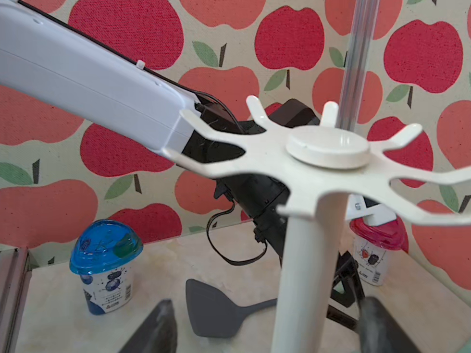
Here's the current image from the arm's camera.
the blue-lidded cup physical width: 8.8 cm.
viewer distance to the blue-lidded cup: 48.5 cm.
